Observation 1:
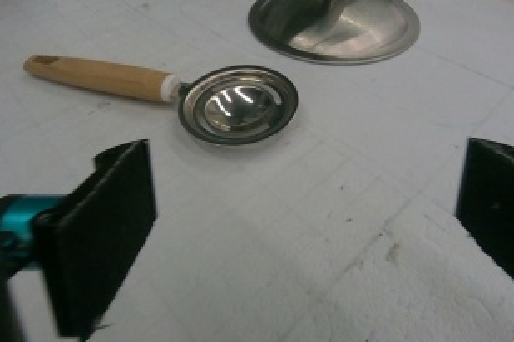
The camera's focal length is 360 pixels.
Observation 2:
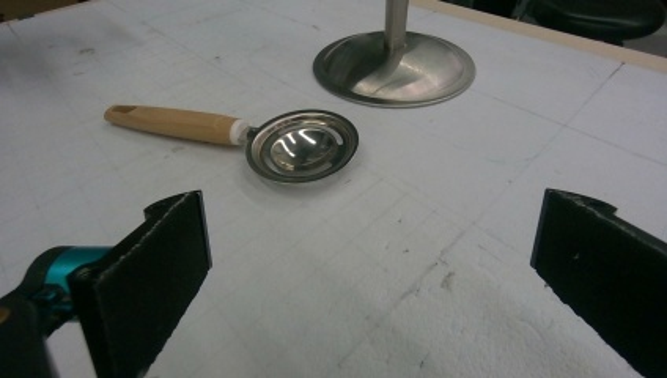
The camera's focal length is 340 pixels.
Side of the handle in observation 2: left.
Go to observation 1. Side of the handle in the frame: left.
